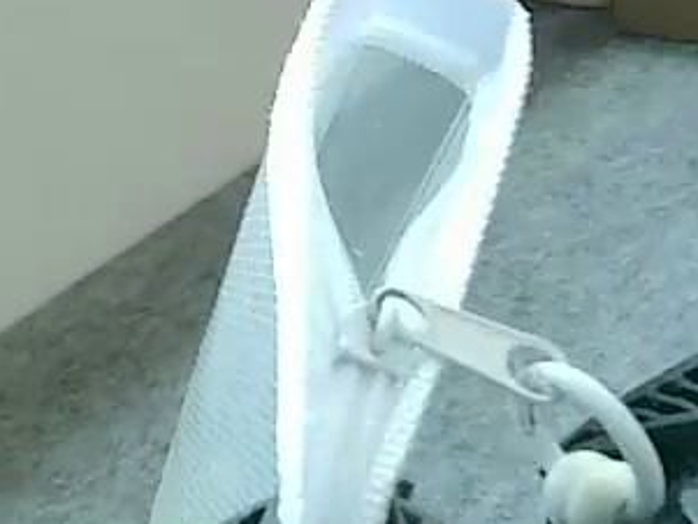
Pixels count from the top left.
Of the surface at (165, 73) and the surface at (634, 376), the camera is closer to the surface at (634, 376).
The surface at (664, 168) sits 51.6 cm from the camera.
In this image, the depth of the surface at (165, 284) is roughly 55.3 cm.
